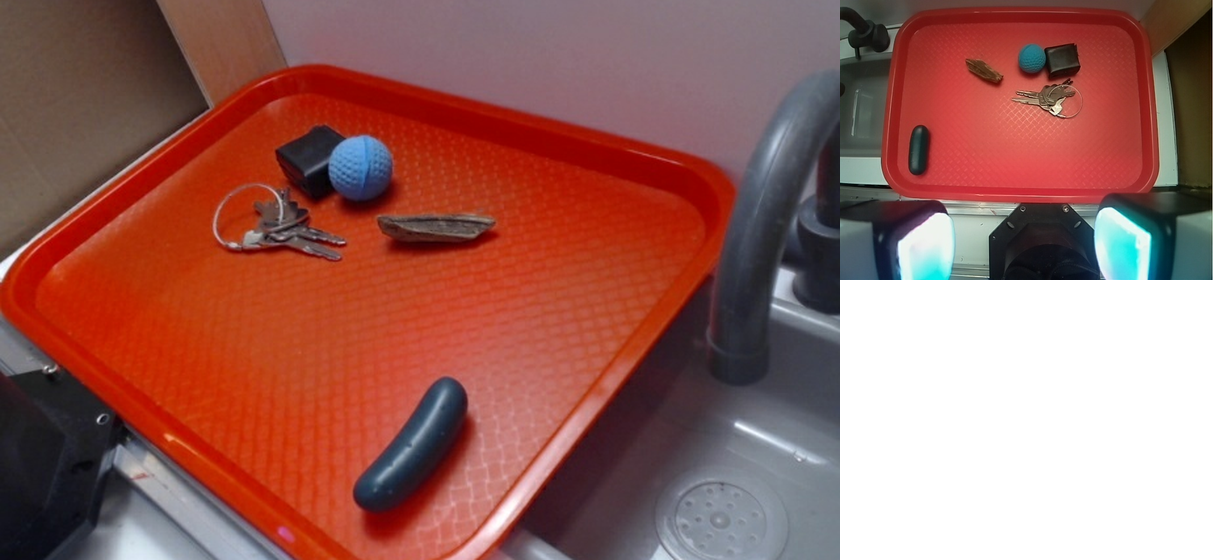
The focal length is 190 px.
camera range to the blue ball near (x=1032, y=59) = 27 centimetres
range to the black block near (x=1063, y=61) = 28 centimetres
the surface at (x=1195, y=182) depth value = 25 centimetres
